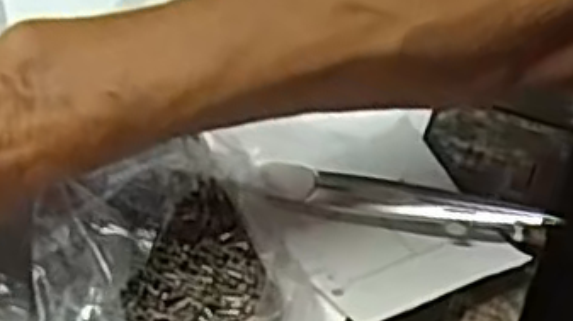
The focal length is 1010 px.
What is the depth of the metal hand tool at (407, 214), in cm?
37.0
